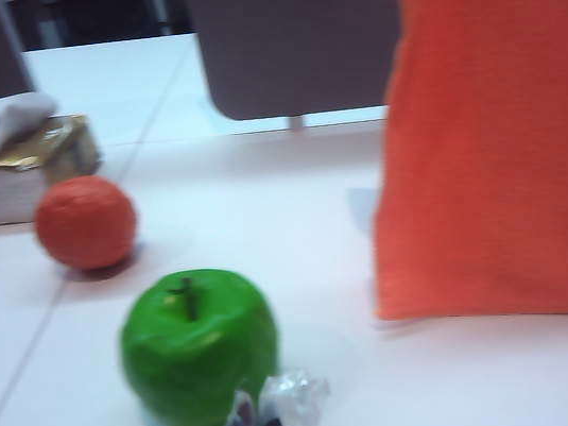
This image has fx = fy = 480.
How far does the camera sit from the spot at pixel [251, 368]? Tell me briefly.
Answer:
That's 22cm.
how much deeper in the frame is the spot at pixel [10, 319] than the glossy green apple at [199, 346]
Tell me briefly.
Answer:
It's 14cm deeper.
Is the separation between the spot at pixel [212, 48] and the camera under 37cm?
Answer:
no
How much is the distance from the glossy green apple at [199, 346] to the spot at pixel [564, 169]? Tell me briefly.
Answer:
My estimate is 24cm.
